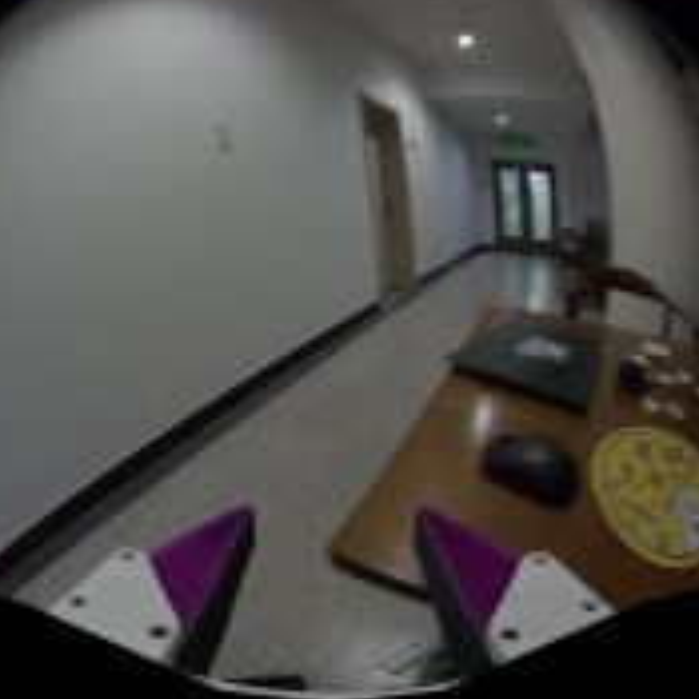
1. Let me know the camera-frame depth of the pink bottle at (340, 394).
not visible
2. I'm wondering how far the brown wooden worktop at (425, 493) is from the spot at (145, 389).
156 centimeters
